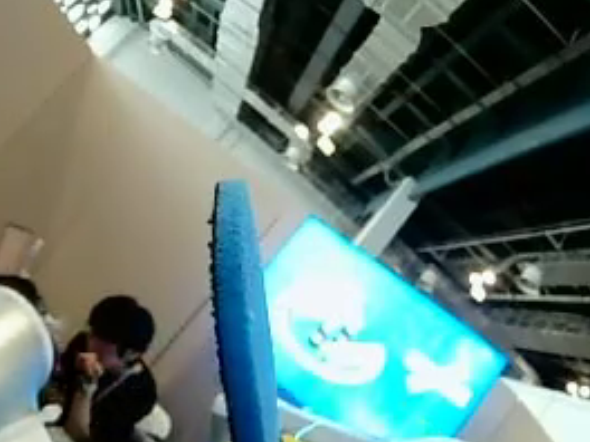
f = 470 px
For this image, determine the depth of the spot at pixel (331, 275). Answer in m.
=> ~1.91 m.
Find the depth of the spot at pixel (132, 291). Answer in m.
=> ~2.11 m.
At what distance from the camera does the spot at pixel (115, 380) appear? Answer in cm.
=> ~143 cm.
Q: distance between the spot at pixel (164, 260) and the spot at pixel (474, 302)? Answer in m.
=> ~9.57 m.
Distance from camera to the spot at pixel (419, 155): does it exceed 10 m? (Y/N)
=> N.
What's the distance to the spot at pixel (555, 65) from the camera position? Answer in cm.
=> ~534 cm.
